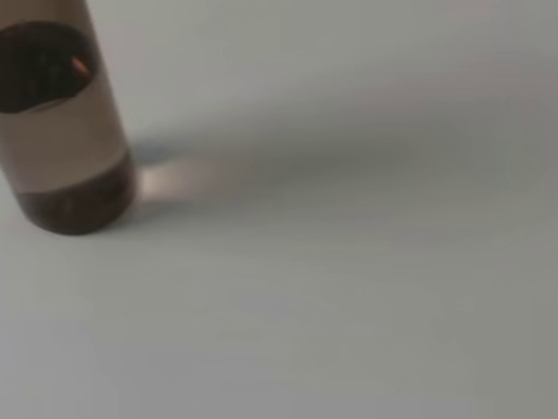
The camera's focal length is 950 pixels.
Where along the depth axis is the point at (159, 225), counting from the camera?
Approximately 46.1cm
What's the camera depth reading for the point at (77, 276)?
Approximately 44.4cm
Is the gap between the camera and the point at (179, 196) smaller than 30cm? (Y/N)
N
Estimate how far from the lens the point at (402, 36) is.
Approximately 53.9cm
